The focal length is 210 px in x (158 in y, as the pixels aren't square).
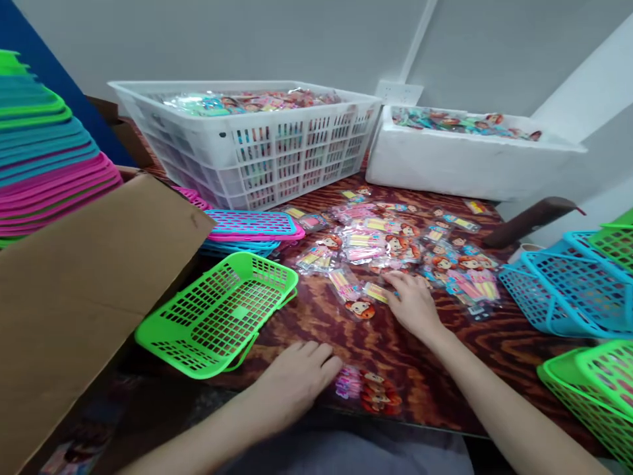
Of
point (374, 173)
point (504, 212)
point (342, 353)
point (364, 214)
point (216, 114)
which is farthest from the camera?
point (504, 212)

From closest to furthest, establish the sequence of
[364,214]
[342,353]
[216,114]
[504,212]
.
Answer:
[342,353]
[216,114]
[364,214]
[504,212]

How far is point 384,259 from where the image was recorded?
480 millimetres

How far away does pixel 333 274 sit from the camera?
1.496ft

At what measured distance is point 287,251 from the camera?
494 mm

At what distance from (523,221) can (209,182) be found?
0.735m

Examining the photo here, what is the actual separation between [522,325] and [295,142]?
2.377ft

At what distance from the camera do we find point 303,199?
67.2cm

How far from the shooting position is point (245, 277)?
42.8 centimetres

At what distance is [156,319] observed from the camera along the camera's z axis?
0.291 metres

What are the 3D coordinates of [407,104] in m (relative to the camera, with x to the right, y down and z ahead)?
(0.360, -0.702, 0.807)

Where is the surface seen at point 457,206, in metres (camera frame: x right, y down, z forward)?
(0.493, -0.142, 0.712)

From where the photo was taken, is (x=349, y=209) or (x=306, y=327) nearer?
(x=306, y=327)

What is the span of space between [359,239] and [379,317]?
0.233 meters

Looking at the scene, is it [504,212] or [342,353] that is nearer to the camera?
[342,353]

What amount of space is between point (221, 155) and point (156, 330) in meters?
0.399

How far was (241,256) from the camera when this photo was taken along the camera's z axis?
14.98 inches

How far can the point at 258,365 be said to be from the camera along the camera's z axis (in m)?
0.327

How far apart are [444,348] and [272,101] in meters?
0.737

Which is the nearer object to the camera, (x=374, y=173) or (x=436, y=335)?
(x=436, y=335)

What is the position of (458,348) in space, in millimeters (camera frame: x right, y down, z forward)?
(191, 199, 276)

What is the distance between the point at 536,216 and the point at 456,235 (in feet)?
0.567

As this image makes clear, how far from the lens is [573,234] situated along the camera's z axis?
13.75 inches
